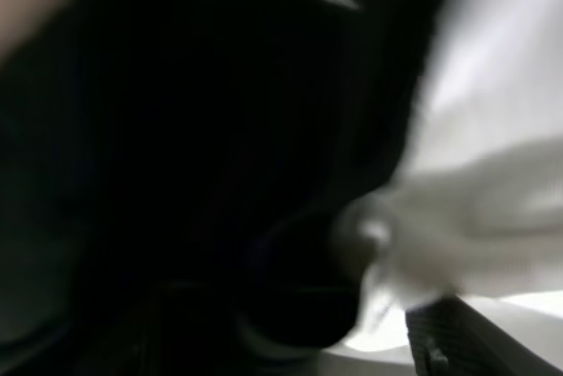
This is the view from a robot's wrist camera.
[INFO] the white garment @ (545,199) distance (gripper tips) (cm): 6.1
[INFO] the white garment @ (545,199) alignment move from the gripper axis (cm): right by 5.7, then up by 2.1
